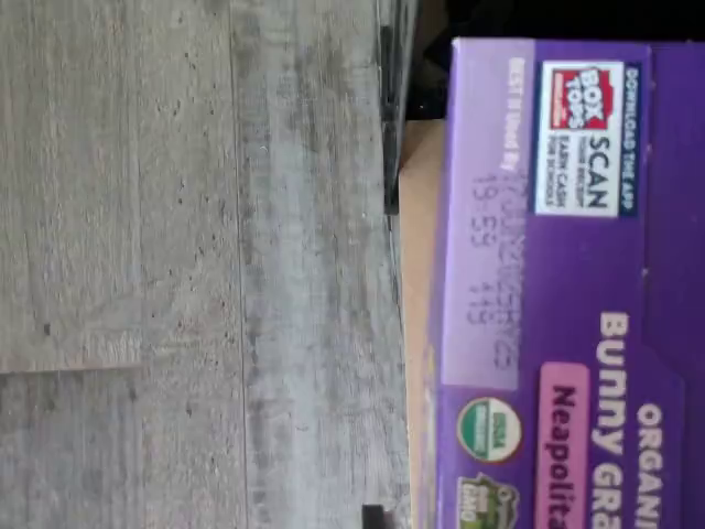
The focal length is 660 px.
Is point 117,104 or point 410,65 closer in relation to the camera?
point 410,65

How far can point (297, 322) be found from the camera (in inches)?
14.91

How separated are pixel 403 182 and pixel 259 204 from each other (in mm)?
109

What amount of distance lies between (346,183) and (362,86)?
0.190 feet

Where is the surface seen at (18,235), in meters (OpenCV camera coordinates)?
(-0.197, -0.024, 0.384)

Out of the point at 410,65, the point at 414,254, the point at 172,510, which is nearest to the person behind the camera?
the point at 410,65

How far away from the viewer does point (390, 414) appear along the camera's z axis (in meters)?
0.375

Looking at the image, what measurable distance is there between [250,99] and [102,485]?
233 millimetres

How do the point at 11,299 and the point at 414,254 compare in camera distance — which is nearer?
the point at 414,254

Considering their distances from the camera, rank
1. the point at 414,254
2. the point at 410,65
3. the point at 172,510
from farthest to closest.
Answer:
1. the point at 172,510
2. the point at 414,254
3. the point at 410,65

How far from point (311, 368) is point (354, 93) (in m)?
0.162

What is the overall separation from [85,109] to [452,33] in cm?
24.5

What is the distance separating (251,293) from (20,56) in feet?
0.641

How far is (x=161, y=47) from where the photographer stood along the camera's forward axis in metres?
0.391

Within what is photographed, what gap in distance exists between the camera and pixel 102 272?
381mm

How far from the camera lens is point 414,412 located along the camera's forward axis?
30.2 cm

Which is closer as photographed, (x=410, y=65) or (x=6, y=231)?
(x=410, y=65)

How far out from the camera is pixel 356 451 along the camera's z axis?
0.373 meters

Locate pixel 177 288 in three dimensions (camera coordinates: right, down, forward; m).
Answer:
(-0.105, 0.007, 0.380)

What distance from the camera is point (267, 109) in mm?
388

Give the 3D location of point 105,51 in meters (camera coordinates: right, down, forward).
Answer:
(-0.150, -0.132, 0.391)

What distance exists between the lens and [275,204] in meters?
0.384

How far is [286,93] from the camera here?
38.9 centimetres
